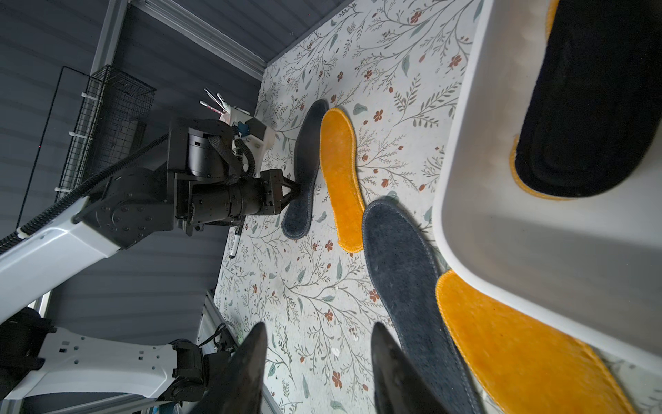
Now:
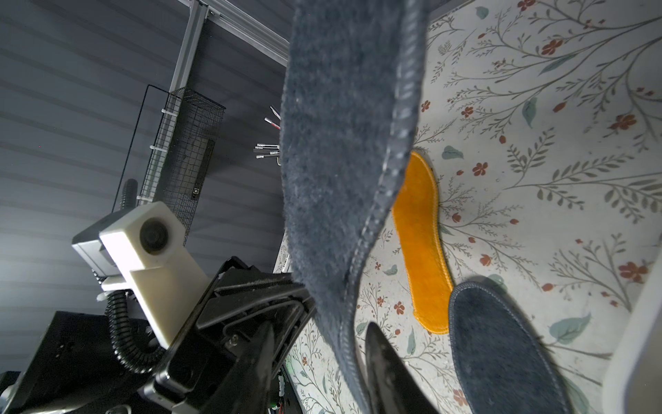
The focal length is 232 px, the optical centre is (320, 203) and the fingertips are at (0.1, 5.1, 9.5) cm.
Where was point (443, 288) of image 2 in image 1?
[358, 214]
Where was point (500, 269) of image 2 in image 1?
[394, 186]
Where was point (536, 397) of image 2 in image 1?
[417, 267]
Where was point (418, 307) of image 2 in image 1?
[341, 236]
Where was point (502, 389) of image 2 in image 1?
[397, 272]
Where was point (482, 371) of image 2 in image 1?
[385, 264]
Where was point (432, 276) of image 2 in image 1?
[351, 207]
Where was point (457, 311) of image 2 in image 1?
[367, 226]
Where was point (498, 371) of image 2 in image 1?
[394, 259]
